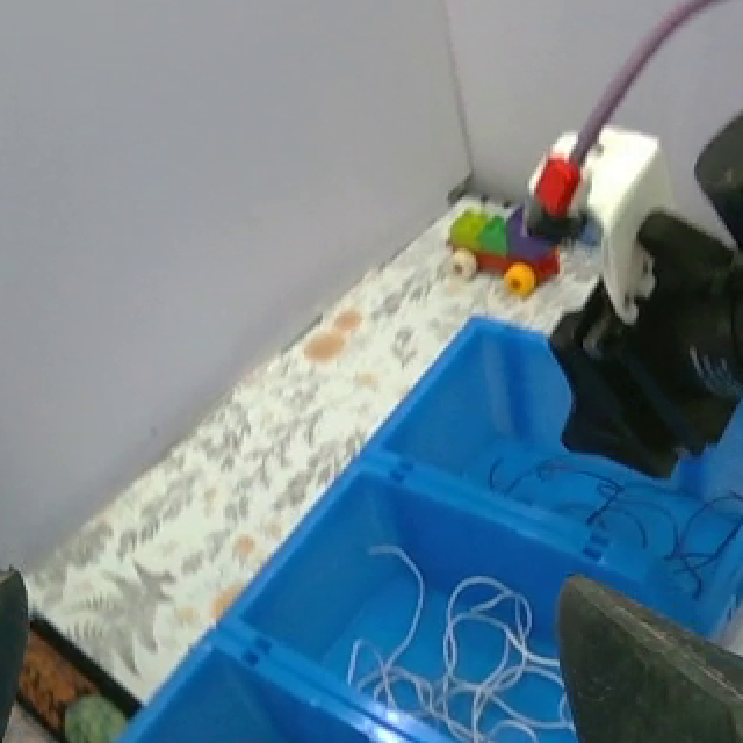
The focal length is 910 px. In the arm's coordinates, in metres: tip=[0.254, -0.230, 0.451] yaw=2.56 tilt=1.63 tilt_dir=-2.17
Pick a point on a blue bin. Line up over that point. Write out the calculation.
Blue bin: pixel (228, 697)
Spot straight below the gripper: below the picture
Gap right in the picture: about -0.128 m
Gap up in the picture: about 0.201 m
Picture right, in the arm's axes = (cos(yaw), sin(yaw)) = (cos(2.56), sin(2.56)) = (-0.836, 0.549)
Picture up, in the arm's axes = (-sin(yaw), cos(yaw)) = (-0.549, -0.836)
Move = gap right * picture right + gap up * picture up = -0.128 * (-0.836, 0.549) + 0.201 * (-0.549, -0.836) = (-0.003, -0.238) m
Goal = tip + move = (0.254, -0.230) + (-0.003, -0.238) = (0.251, -0.468) m
Length of the move = sqrt((-0.003)^2 + (-0.238)^2) = 0.238 m
Lined up to begin with (within 0.02 m)? 0.238 >= 0.02, so no
